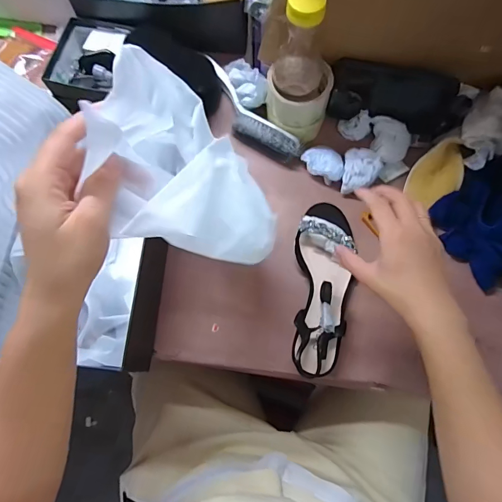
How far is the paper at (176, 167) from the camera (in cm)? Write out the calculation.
Endpoints: (118, 53), (265, 258)
Real size ≈ 17.8 cm
Size in the image = √((265 − 118)² + (258 − 53)²) = 252 px
Focal length ≈ 370 px
Depth = focal length × real size ÷ size in the image = 370 × 17.8 ÷ 252 = 26.1 cm
